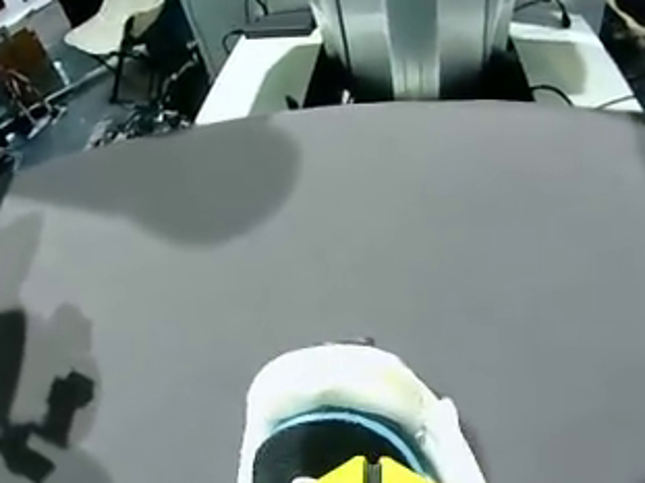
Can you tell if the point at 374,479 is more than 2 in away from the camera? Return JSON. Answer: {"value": true}
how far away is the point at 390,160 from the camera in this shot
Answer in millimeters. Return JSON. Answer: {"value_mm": 322}
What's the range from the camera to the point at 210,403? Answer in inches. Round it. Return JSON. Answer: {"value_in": 9}
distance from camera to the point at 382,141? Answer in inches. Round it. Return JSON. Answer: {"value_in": 13}
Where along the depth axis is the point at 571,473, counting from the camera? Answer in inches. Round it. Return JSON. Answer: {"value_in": 7}
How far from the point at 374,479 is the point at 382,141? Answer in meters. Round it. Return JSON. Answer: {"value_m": 0.28}
